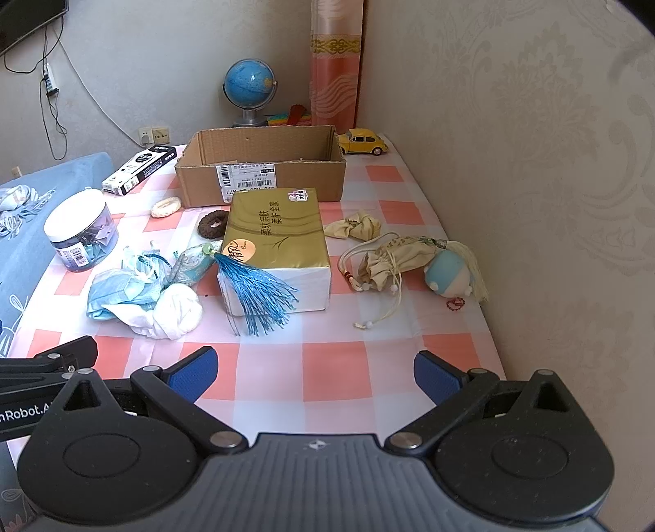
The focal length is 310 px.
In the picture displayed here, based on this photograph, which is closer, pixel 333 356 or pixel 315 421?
pixel 315 421

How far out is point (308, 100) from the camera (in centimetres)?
119.3

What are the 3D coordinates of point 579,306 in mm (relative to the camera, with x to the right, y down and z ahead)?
(197, 20, 167)

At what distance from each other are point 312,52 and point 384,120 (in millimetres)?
396

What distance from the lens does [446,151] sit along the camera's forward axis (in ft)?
1.209

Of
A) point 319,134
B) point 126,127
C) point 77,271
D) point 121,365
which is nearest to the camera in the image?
point 121,365

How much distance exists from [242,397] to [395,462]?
0.198m

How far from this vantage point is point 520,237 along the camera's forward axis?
240mm

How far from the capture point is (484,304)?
298 mm

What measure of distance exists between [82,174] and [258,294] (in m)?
0.879

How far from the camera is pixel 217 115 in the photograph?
3.928ft

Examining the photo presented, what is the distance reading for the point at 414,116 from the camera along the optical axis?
0.461m

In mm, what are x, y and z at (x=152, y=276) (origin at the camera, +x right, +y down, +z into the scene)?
(-158, -3, 260)

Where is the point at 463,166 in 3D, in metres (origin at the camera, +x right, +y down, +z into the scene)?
(0.180, -0.141, 0.329)

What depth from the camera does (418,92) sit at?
431 mm

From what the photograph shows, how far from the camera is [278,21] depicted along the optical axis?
2.977 feet

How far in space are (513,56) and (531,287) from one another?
228mm

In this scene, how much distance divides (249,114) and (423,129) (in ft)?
3.045

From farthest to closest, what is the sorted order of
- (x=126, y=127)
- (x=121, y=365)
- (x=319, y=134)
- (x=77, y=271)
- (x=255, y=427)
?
(x=126, y=127)
(x=319, y=134)
(x=77, y=271)
(x=121, y=365)
(x=255, y=427)

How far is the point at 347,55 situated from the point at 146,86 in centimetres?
94.7

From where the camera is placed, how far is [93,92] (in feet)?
3.156

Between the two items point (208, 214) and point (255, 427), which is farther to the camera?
point (208, 214)

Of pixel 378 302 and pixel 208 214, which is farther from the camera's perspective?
pixel 208 214
